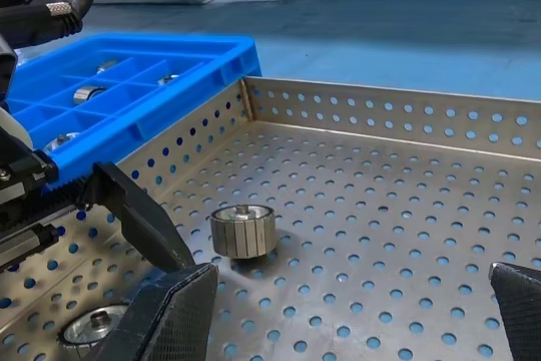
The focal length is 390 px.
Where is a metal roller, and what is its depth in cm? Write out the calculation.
Position in the image: (244, 234)
Edges: (212, 234), (274, 228)
Size in pixels = √((274 - 212)² + (234 - 228)²) = 62 px
Real size ≈ 3.3 cm
Depth = focal length · real size / size in pixels = 390 · 3.3 / 62 = 20.8 cm
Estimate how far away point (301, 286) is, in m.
0.203
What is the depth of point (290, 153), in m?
0.300
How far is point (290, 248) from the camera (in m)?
0.225
